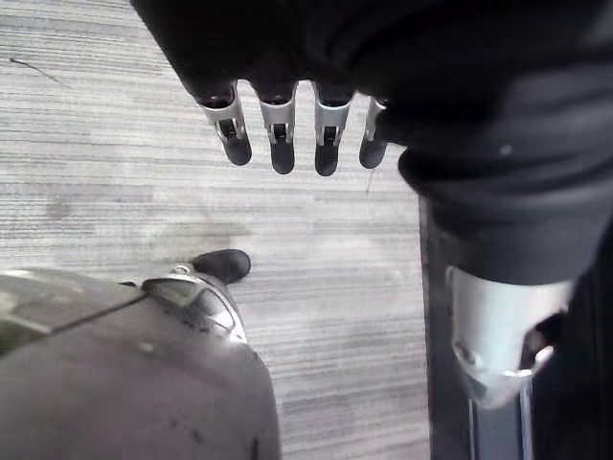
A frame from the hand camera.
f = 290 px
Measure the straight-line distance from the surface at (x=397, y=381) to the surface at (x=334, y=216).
15.2 inches
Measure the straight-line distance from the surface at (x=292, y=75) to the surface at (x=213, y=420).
6.0 inches
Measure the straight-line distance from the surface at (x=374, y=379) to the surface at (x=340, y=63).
26.2 inches
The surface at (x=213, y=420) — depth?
5.6 inches
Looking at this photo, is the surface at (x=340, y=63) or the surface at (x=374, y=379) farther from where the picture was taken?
the surface at (x=374, y=379)
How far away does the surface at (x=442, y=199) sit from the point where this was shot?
2.7 inches
